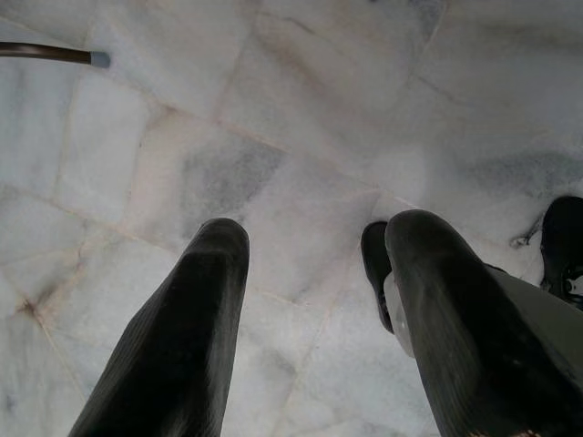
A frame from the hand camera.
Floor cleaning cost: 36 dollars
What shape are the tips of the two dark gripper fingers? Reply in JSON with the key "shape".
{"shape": "rounded"}
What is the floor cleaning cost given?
The floor cleaning cost is 36 dollars.
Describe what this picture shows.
Two dark gripper fingers point out over a pale, marble-like floor with grey and brownish markings, with black shoes at the right and a thin brown rod with a grey tip at the upper left.
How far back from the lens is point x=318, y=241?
Approximately 0.645 m
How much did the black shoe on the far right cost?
The photo can't show what the shoe cost, so I can't tell.
